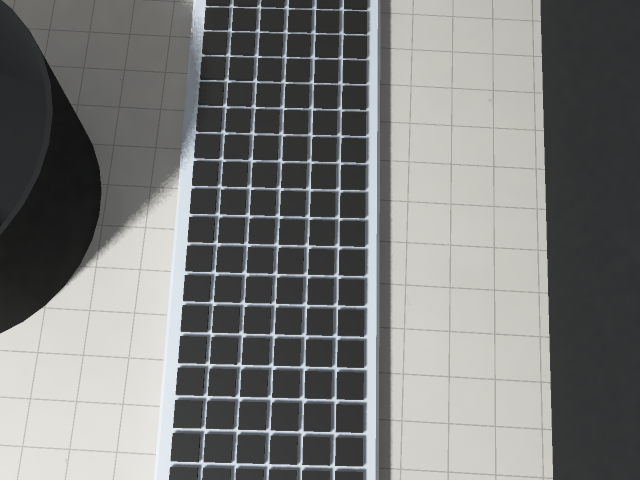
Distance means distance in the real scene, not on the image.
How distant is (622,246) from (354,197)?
179mm

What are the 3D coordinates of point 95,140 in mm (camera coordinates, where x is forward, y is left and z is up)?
(547, 151, 67)

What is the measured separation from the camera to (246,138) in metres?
0.529

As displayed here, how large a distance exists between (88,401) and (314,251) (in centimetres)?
16.5

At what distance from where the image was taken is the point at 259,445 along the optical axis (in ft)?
1.548

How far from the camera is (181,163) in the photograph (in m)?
0.528

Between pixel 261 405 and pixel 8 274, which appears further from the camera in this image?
pixel 261 405

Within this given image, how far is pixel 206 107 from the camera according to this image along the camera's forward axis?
1.769 ft

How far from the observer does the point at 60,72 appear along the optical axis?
56.2 centimetres

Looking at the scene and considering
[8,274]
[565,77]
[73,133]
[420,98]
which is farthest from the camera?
[420,98]

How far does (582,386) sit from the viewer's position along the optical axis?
439mm

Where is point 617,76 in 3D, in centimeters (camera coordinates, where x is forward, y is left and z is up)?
(41.2, -15.1, 8.3)

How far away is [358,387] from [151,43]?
27.9 cm

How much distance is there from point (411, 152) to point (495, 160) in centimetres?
5.6

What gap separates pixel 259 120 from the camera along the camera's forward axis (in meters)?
0.533

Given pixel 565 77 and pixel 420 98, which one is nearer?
pixel 565 77

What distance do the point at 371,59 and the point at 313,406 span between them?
0.235 meters

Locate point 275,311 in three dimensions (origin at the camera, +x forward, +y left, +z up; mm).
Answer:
(498, 27, -44)

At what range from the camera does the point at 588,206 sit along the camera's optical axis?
17.58 inches

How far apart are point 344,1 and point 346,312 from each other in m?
0.218

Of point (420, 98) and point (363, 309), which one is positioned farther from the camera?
point (420, 98)

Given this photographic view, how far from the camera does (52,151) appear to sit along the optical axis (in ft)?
1.403

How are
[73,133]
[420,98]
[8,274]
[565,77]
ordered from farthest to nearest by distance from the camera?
[420,98] > [565,77] > [73,133] > [8,274]
